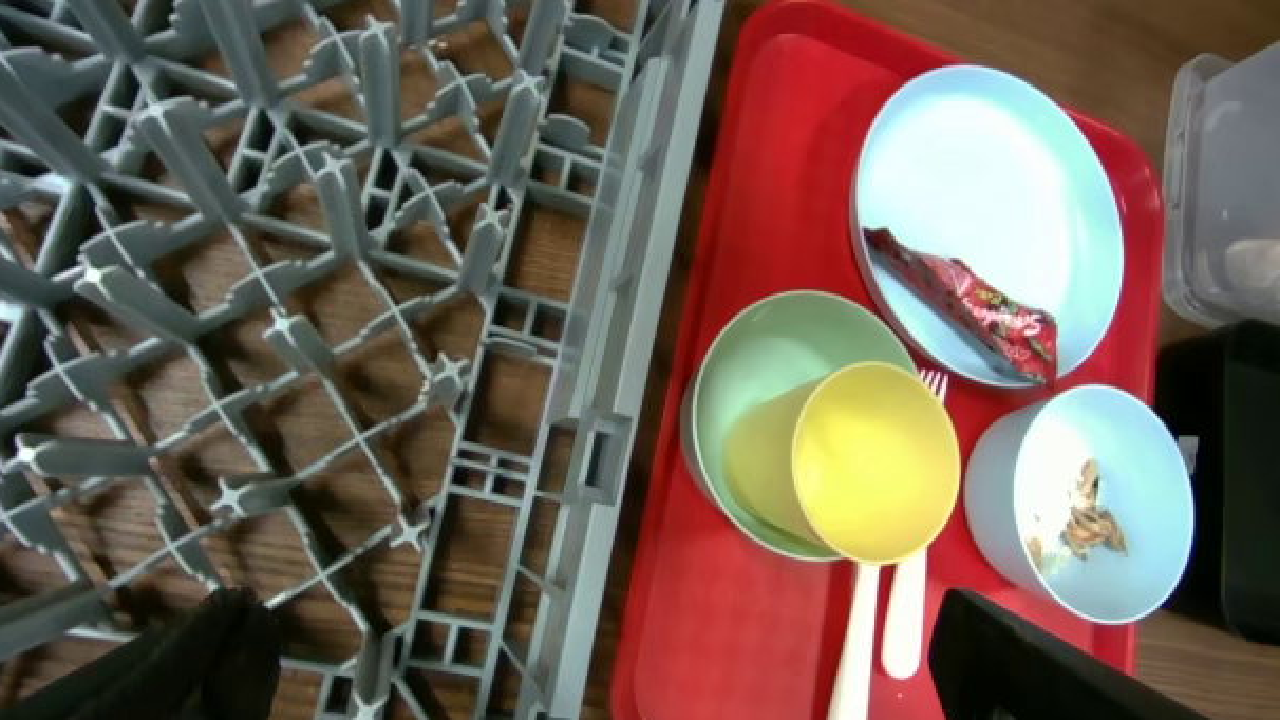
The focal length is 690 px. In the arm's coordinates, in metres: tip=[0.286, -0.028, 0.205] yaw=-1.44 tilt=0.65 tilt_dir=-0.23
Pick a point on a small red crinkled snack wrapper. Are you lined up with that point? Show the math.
Small red crinkled snack wrapper: pixel (1014, 328)
Going straight down, the gripper lands at: (472, 526)
Gap right in the picture: about 0.288 m
Gap up in the picture: about 0.106 m
Picture right, in the arm's axes = (cos(yaw), sin(yaw)) = (cos(-1.44), sin(-1.44)) = (0.130, -0.991)
Picture up, in the arm's axes = (-sin(yaw), cos(yaw)) = (0.991, 0.130)
Move = gap right * picture right + gap up * picture up = 0.288 * (0.130, -0.991) + 0.106 * (0.991, 0.130) = (0.142, -0.272) m
Goal = tip + move = (0.286, -0.028) + (0.142, -0.272) = (0.428, -0.300) m
Distance to move = sqrt(0.142^2 + (-0.272)^2) = 0.307 m
Lined up (within 0.02 m)? 0.307 >= 0.02, so no
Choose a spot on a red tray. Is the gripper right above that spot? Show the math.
Red tray: pixel (738, 611)
Going straight down, the gripper lands at: (472, 526)
Gap right in the picture: about 0.130 m
Gap up in the picture: about -0.041 m
Picture right, in the arm's axes = (cos(yaw), sin(yaw)) = (cos(-1.44), sin(-1.44)) = (0.130, -0.991)
Picture up, in the arm's axes = (-sin(yaw), cos(yaw)) = (0.991, 0.130)
Move = gap right * picture right + gap up * picture up = 0.130 * (0.130, -0.991) + (-0.041) * (0.991, 0.130) = (-0.024, -0.134) m
Goal = tip + move = (0.286, -0.028) + (-0.024, -0.134) = (0.262, -0.162) m
Distance to move = sqrt((-0.024)^2 + (-0.134)^2) = 0.136 m
Lined up (within 0.02 m)? 0.136 >= 0.02, so no
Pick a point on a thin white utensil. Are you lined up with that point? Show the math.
Thin white utensil: pixel (902, 636)
Going straight down, the gripper lands at: (472, 526)
Gap right in the picture: about 0.218 m
Gap up in the picture: about -0.056 m
Picture right, in the arm's axes = (cos(yaw), sin(yaw)) = (cos(-1.44), sin(-1.44)) = (0.130, -0.991)
Picture up, in the arm's axes = (-sin(yaw), cos(yaw)) = (0.991, 0.130)
Move = gap right * picture right + gap up * picture up = 0.218 * (0.130, -0.991) + (-0.056) * (0.991, 0.130) = (-0.027, -0.223) m
Goal = tip + move = (0.286, -0.028) + (-0.027, -0.223) = (0.259, -0.251) m
Distance to move = sqrt((-0.027)^2 + (-0.223)^2) = 0.225 m
Lined up (within 0.02 m)? 0.225 >= 0.02, so no
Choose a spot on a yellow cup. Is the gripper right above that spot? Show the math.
Yellow cup: pixel (841, 450)
Going straight down, the gripper lands at: (472, 526)
Gap right in the picture: about 0.168 m
Gap up in the picture: about 0.036 m
Picture right, in the arm's axes = (cos(yaw), sin(yaw)) = (cos(-1.44), sin(-1.44)) = (0.130, -0.991)
Picture up, in the arm's axes = (-sin(yaw), cos(yaw)) = (0.991, 0.130)
Move = gap right * picture right + gap up * picture up = 0.168 * (0.130, -0.991) + 0.036 * (0.991, 0.130) = (0.058, -0.162) m
Goal = tip + move = (0.286, -0.028) + (0.058, -0.162) = (0.344, -0.190) m
Distance to move = sqrt(0.058^2 + (-0.162)^2) = 0.172 m
Lined up (within 0.02 m)? 0.172 >= 0.02, so no
